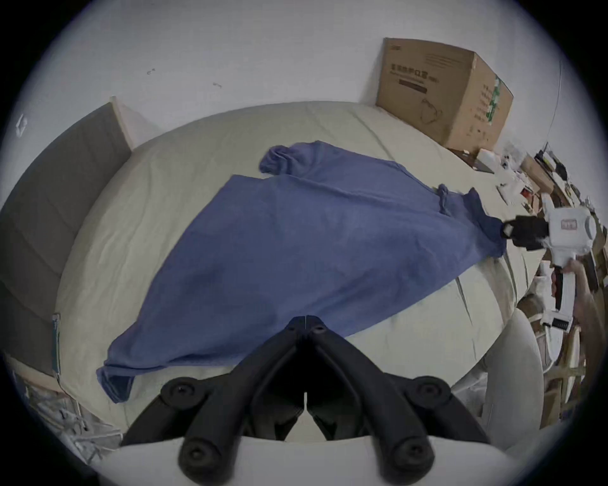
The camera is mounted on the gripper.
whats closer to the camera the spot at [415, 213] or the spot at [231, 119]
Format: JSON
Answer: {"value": "spot at [415, 213]"}
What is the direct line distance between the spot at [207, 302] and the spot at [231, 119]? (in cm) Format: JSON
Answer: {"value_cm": 76.0}
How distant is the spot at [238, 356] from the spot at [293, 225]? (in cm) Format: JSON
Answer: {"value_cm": 18.9}
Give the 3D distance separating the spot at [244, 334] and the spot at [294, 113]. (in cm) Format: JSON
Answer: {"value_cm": 77.8}
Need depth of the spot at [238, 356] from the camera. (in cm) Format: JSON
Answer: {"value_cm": 16.0}
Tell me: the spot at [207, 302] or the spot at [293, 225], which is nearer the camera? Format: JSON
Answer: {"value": "spot at [207, 302]"}
